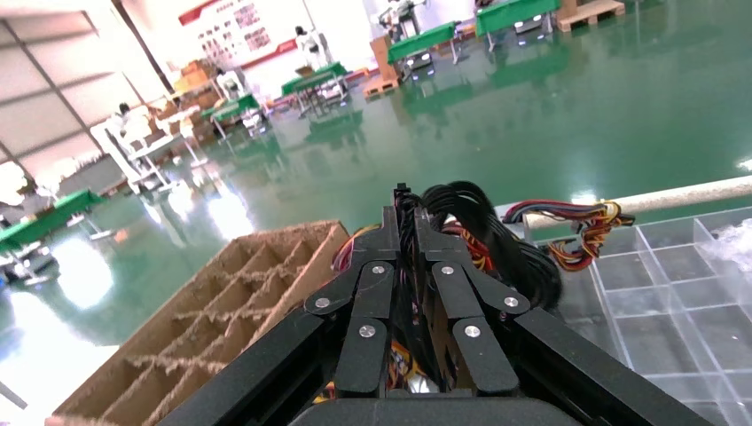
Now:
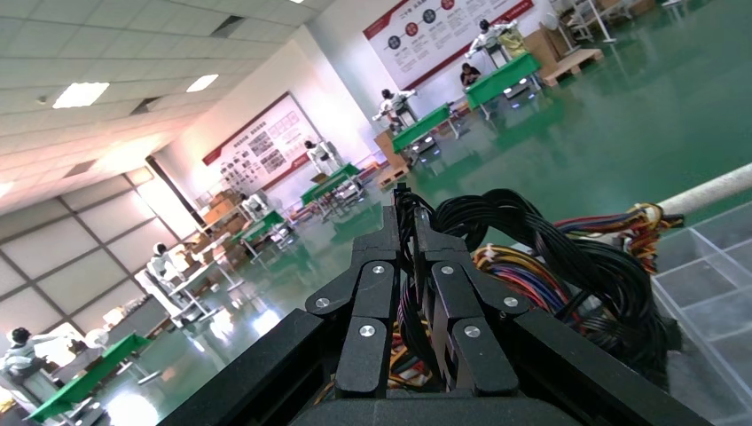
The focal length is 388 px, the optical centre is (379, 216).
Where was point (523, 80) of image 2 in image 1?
[538, 17]
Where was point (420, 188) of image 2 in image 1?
[405, 107]
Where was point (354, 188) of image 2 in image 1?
[338, 90]
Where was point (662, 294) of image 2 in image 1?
[596, 275]
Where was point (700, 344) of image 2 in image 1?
[608, 319]
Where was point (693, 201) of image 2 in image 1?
[648, 204]
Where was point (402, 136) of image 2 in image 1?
[399, 46]
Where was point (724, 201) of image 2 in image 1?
[671, 208]
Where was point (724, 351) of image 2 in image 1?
[623, 327]
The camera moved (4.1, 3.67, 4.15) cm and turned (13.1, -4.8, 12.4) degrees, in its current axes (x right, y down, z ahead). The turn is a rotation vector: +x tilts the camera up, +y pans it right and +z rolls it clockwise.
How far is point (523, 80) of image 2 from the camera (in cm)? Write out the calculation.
In image 1: (538, 17)
Lens distortion: small
Without the rotation = (538, 17) rotated by (-13.1, 4.8, -12.4) degrees = (525, 84)
Shift in y = 84 - 80 = 4 px, too small to triangulate
Depth: about 699.6 cm
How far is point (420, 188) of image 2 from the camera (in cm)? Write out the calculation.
In image 1: (405, 107)
Lens distortion: small
Without the rotation = (405, 107) rotated by (-13.1, 4.8, -12.4) degrees = (422, 191)
Shift in y = 191 - 188 = 3 px, too small to triangulate
Depth: about 615.7 cm
